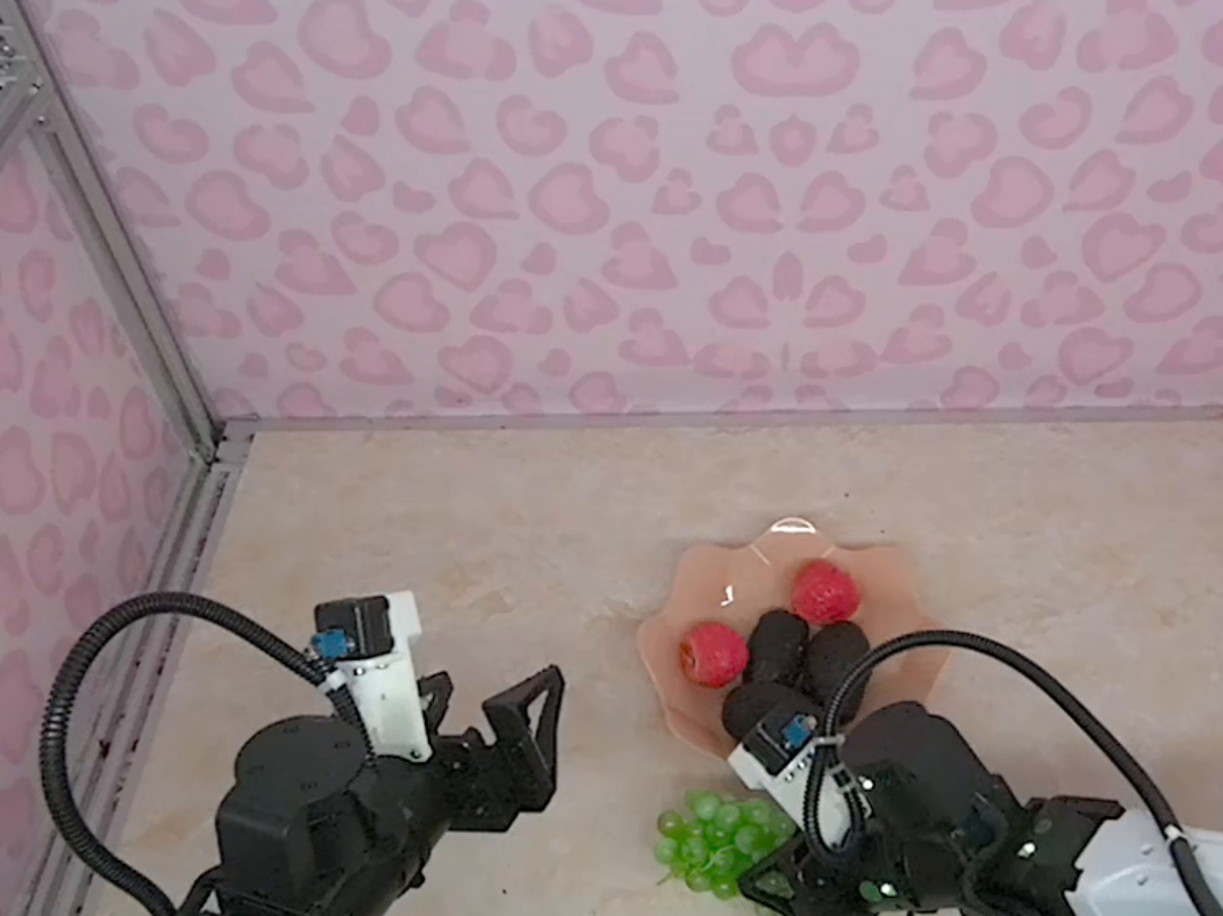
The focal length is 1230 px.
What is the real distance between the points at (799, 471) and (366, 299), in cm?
44.3
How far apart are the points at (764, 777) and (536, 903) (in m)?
0.251
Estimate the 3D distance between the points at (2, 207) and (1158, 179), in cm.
94.8
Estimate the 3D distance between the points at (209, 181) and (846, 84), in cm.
55.0
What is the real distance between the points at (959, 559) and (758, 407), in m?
0.277
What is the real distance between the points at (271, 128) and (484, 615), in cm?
44.7
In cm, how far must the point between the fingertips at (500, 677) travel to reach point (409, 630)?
10.5
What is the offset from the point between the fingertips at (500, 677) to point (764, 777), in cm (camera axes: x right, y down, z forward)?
16.3, 6.6, 2.4
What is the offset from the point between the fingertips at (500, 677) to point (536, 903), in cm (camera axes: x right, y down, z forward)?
-0.3, 19.0, 16.6
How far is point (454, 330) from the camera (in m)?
1.182
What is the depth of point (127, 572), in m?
1.153
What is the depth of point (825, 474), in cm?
119.0
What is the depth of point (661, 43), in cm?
97.7
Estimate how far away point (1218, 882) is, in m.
0.560
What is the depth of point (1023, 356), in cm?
121.5
